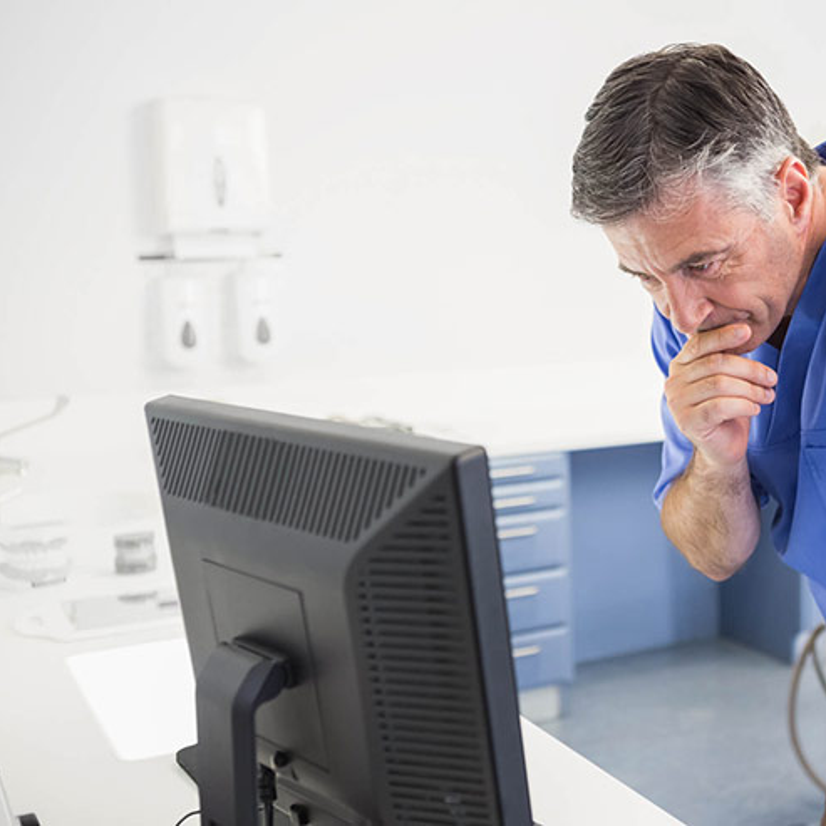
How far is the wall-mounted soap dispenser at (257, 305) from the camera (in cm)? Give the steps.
Endpoints: (253, 260), (253, 364)
Physical size ≈ 31.7 cm
Size in pixels = 364 - 260 = 104 px
Focal length ≈ 1230 px
Depth = focal length * physical size / size in pixels = 1230 * 31.7 / 104 = 374.9 cm
